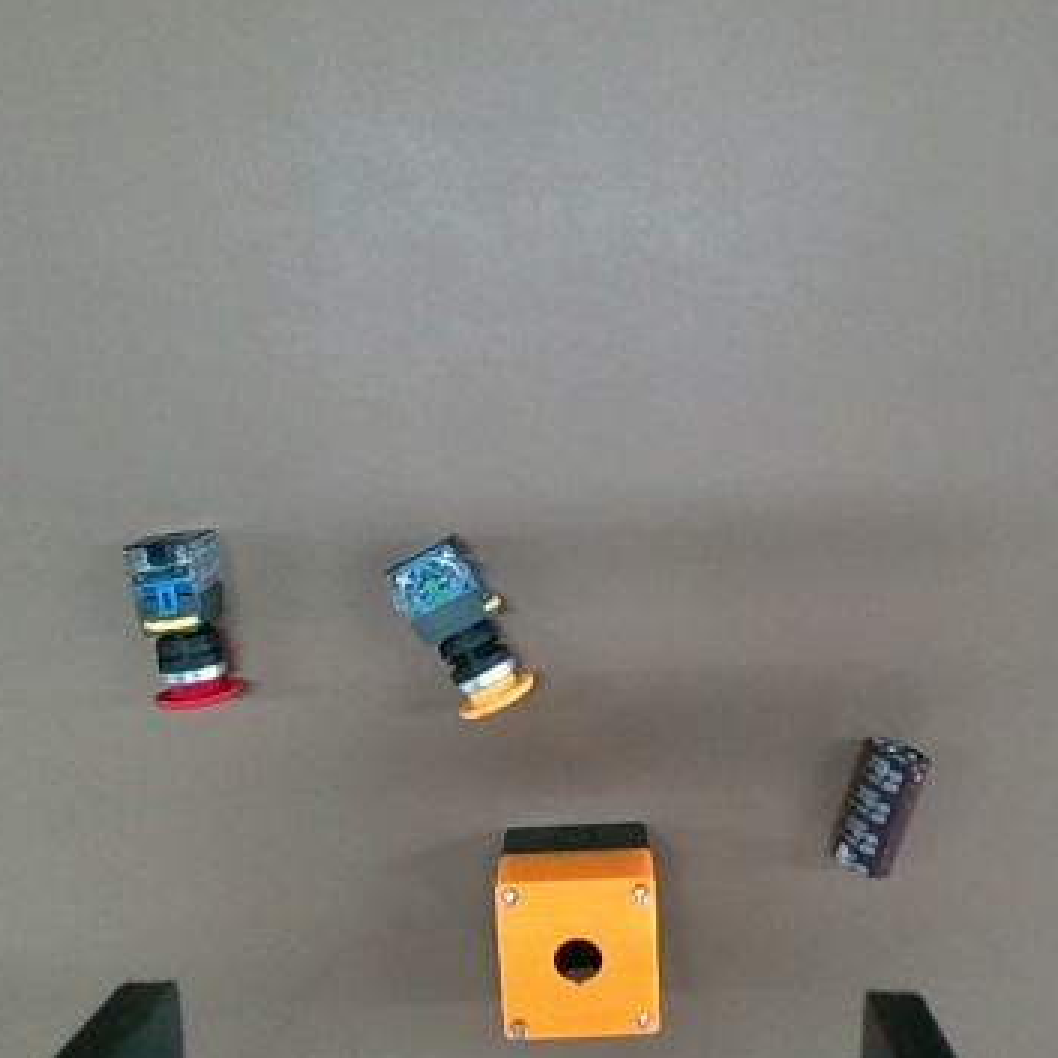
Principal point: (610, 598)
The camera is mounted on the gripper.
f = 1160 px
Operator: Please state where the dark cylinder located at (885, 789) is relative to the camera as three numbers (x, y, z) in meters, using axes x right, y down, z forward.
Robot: (0.131, 0.091, 0.550)
